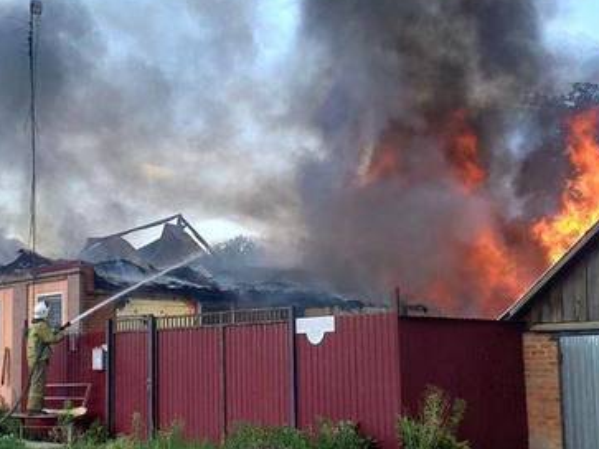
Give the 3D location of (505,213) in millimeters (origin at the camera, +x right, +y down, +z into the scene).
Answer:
(4284, -230, 23086)

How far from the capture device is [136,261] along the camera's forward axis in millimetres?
22812

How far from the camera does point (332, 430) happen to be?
13.9 meters

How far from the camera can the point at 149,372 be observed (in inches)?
679

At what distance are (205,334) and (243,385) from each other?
113cm

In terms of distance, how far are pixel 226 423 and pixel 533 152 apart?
10.3 m

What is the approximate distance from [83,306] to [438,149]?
29.7 feet

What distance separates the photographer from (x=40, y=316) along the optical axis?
731 inches

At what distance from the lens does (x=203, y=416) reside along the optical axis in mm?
16332

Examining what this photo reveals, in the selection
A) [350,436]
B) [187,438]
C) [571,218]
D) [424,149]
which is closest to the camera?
[350,436]

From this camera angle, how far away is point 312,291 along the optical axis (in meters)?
23.1

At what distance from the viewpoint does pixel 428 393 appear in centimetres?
1400

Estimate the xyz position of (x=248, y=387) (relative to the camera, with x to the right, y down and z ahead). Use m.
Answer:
(-0.74, 2.34, 15.67)

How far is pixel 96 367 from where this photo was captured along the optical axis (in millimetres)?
18300

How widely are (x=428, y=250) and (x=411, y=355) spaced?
1037 cm

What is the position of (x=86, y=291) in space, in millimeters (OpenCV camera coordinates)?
(-3901, 1228, 19663)

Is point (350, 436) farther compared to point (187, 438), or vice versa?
point (187, 438)

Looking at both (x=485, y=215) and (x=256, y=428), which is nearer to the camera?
(x=256, y=428)

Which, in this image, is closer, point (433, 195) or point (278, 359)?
point (278, 359)

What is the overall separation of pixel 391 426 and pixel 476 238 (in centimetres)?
1024

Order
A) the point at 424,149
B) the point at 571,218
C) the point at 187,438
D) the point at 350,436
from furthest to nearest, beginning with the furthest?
the point at 424,149 > the point at 571,218 > the point at 187,438 > the point at 350,436

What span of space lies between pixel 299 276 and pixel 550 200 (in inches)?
237

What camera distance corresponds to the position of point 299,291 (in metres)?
22.8
